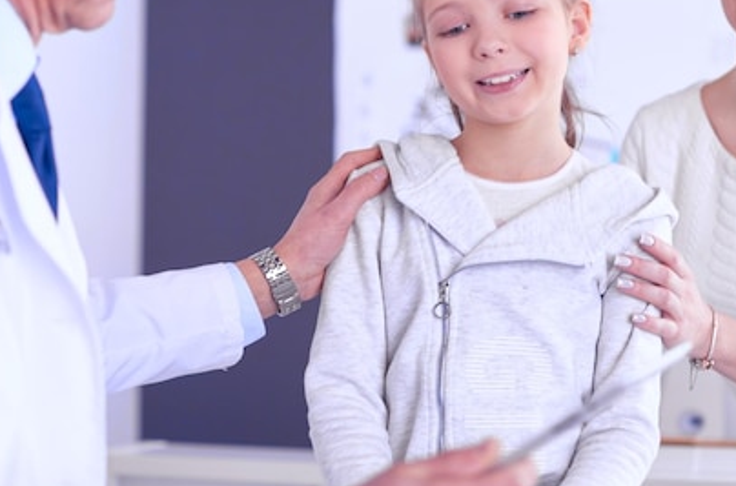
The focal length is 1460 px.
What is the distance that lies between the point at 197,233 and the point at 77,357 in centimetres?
386

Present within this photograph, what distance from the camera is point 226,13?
4.98 meters

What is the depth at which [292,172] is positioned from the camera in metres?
4.90

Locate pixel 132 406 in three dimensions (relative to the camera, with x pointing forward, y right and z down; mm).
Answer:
(5135, -830, 576)

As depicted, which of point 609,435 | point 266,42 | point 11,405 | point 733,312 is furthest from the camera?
point 266,42

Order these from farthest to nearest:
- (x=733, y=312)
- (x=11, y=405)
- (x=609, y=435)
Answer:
1. (x=733, y=312)
2. (x=609, y=435)
3. (x=11, y=405)

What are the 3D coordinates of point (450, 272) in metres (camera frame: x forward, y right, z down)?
(1.64, 0.09, 0.03)

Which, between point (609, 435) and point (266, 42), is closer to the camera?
point (609, 435)

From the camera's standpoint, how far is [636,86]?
447 cm

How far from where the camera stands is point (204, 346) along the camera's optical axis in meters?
1.69

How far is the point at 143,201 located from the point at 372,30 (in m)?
1.05

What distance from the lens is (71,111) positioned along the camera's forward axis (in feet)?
14.9

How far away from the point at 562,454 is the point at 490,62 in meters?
0.44

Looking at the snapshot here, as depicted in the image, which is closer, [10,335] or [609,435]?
[10,335]

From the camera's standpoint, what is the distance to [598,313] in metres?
1.63

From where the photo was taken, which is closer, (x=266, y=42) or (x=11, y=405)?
(x=11, y=405)

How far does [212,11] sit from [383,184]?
3368 mm

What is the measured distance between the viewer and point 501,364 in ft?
5.22

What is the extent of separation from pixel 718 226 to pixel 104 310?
0.85 meters

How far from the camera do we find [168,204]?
201 inches

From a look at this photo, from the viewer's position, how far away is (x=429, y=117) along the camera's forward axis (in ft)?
6.80

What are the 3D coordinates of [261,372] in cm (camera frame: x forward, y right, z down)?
(496, -36, 44)

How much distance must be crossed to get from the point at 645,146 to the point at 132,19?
130 inches
